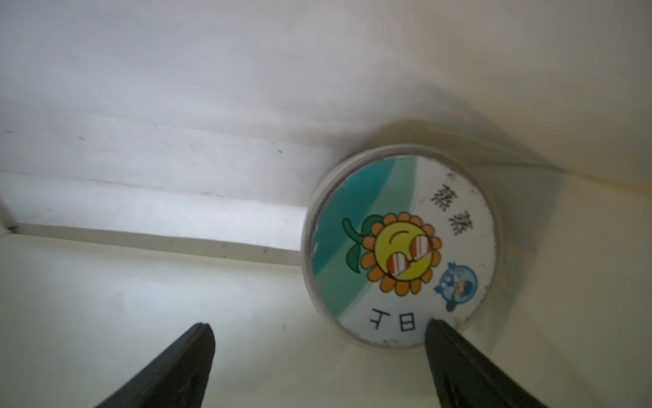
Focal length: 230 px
From where this photo was taken, how far away is point [415, 272]? Give it in meters. 0.098 m
Of the two, point [461, 388] and point [418, 225], which one is farther back? Point [418, 225]
Tell me if point [378, 247] is beyond 0.04 m from the camera. Return a boolean. True
So how far away from us is point [405, 270] in this picture? Give it in meters. 0.098 m
Tell me the distance from the camera to point [441, 388]. Give it in meters. 0.085 m
